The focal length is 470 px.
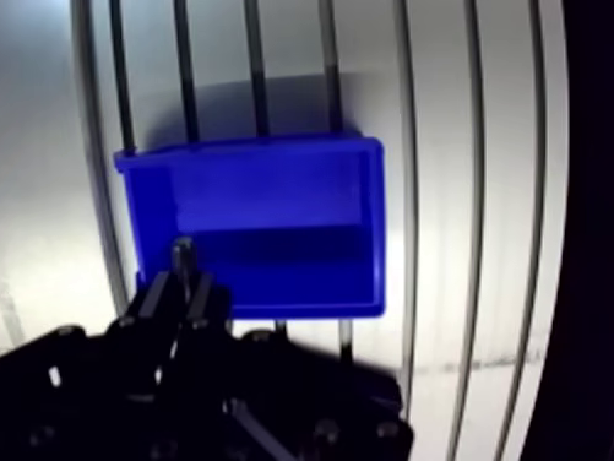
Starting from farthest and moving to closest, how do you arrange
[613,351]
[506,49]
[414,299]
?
[613,351], [414,299], [506,49]

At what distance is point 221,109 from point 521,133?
21.3cm

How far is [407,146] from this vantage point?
321 mm

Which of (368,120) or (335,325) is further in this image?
(335,325)

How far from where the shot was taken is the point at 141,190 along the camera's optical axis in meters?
0.303

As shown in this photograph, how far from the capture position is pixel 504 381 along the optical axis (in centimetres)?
36.4

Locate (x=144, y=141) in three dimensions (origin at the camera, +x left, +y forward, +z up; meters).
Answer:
(0.117, 0.322, 0.065)

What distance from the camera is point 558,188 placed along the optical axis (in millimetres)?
317

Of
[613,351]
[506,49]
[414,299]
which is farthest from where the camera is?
[613,351]

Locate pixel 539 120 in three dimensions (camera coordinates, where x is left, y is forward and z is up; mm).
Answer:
(-172, 309, 81)

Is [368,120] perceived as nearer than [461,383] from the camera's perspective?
Yes

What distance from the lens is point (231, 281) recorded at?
30.2 centimetres

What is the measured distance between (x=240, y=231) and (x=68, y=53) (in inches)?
7.29

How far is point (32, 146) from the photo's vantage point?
313 millimetres

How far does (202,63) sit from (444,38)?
0.545 ft

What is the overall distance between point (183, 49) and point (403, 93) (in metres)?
0.157

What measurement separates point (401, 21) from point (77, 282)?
0.314 meters

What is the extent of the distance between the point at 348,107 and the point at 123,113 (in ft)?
0.535

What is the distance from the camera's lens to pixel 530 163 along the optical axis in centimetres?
31.2

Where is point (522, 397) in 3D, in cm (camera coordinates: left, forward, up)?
(-19.5, 37.0, -14.7)

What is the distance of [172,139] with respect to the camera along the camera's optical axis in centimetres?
32.1

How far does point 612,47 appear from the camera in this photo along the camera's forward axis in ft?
3.656
